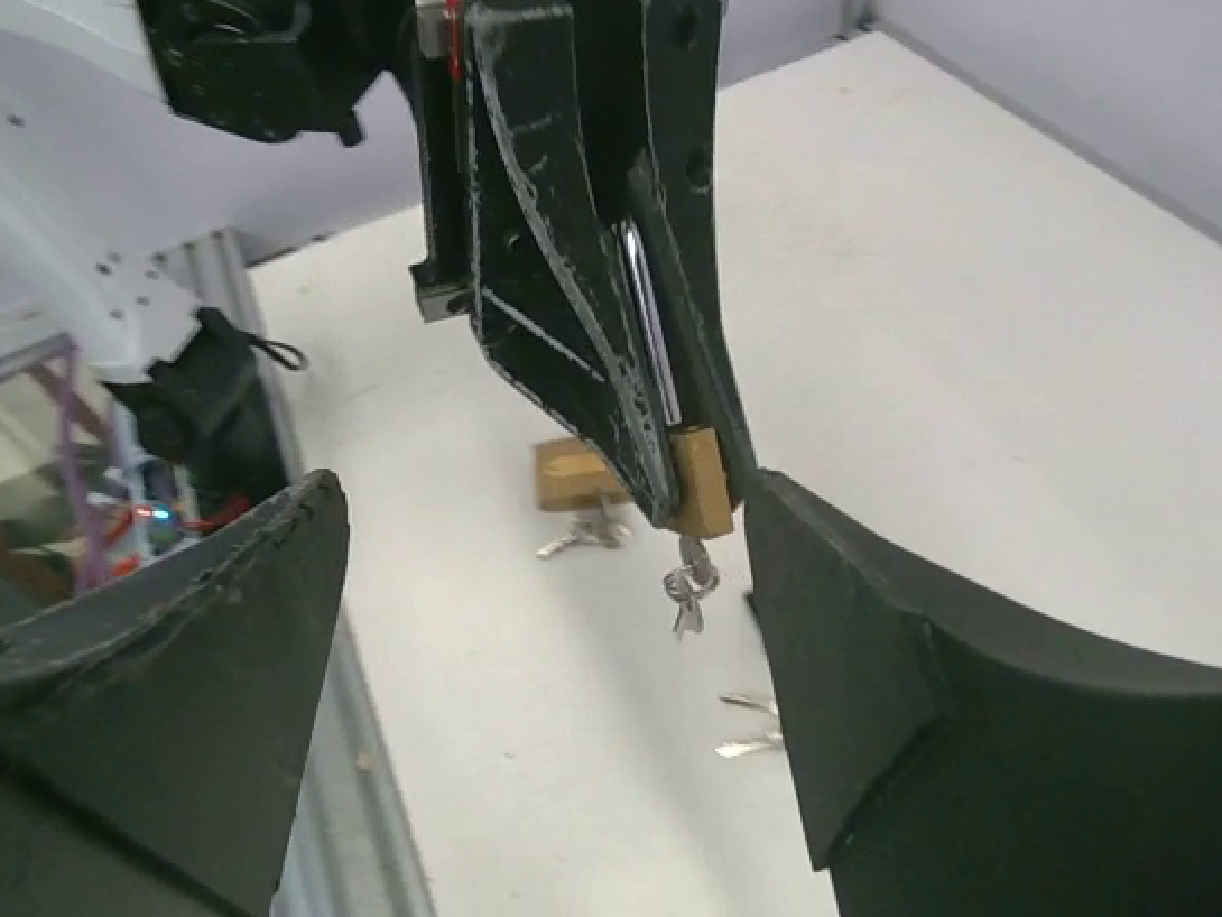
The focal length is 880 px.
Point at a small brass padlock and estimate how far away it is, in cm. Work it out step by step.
Location: (700, 480)
Edges: (701, 429), (701, 539)
Span in pixels = 539 - 429 = 110 px
Physical span: about 2.5 cm
Distance from the camera = focal length * physical span / span in pixels = 880 * 2.5 / 110 = 20.0 cm
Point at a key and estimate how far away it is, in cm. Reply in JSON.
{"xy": [689, 584], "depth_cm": 21.9}
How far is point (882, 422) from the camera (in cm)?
59.8
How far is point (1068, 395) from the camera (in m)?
0.589
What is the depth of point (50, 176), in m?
0.469
